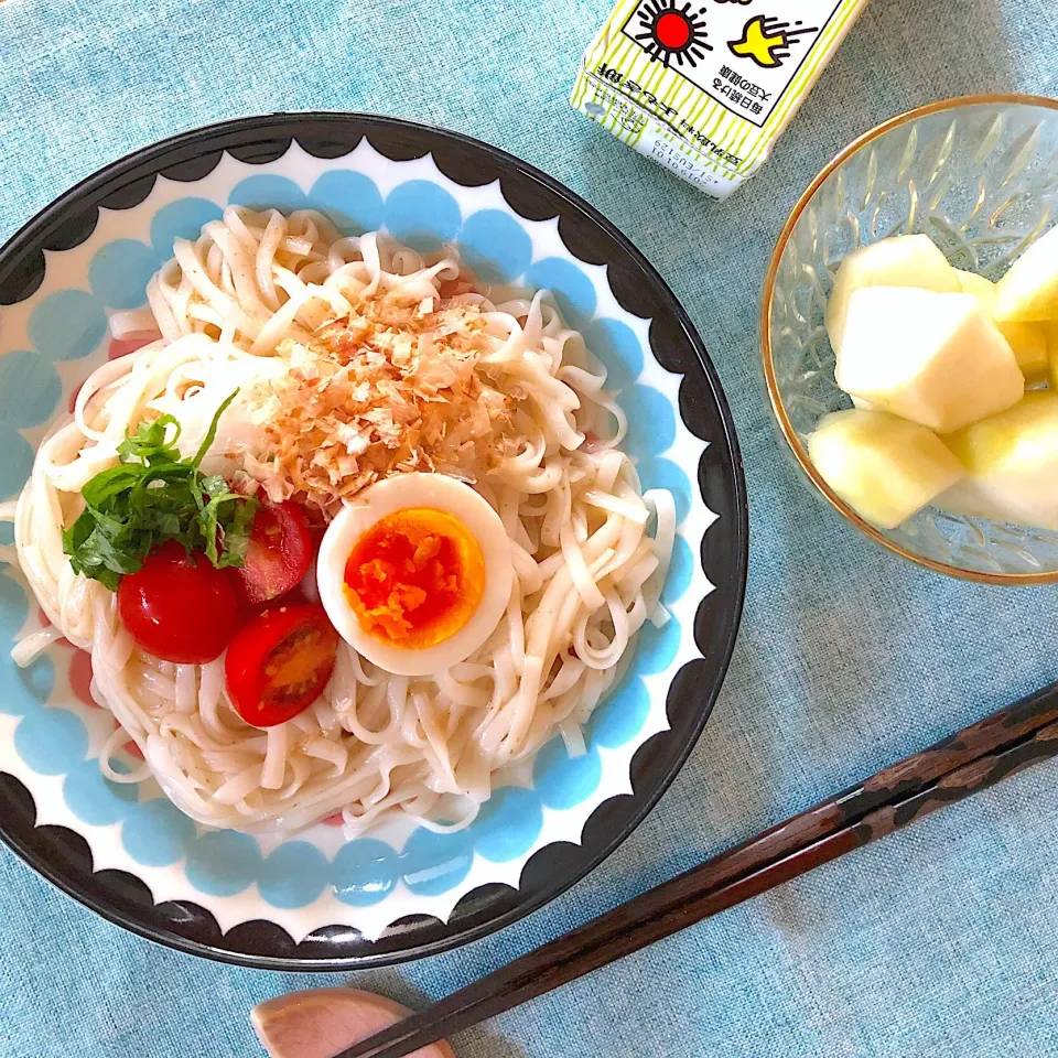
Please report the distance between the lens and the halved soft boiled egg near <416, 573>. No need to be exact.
32 centimeters.
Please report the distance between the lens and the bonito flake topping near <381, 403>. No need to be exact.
31 centimeters.
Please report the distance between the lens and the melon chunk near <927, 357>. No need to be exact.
29 centimeters.
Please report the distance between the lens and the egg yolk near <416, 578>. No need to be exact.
32 centimeters.
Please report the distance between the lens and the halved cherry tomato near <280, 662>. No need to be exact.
32 centimeters.
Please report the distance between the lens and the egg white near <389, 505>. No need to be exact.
32 centimeters.
